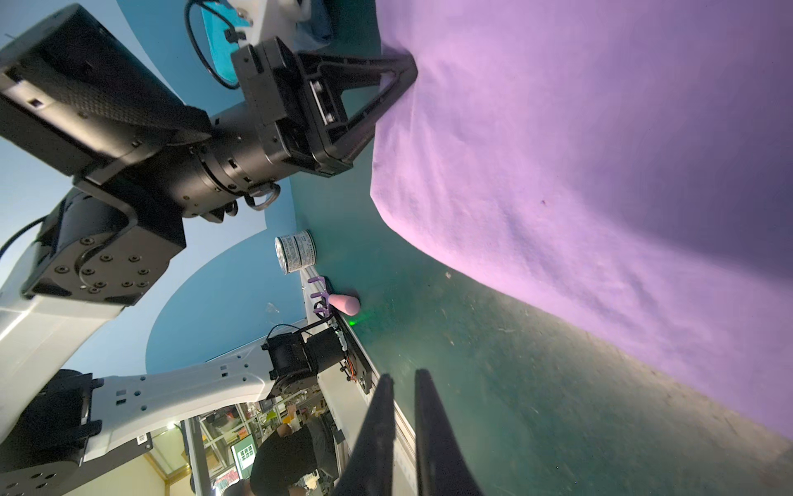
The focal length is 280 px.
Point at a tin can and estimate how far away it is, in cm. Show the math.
Position in the image: (295, 252)
Edge pixels: (291, 234), (300, 268)
Apparent size = √((300 - 291)² + (268 - 234)²) = 35 px
Actual size ≈ 6.6 cm
Distance = focal length · actual size / apparent size = 280 · 6.6 / 35 = 52.8 cm
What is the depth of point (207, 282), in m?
0.66
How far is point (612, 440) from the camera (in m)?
0.14
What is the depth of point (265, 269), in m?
0.72
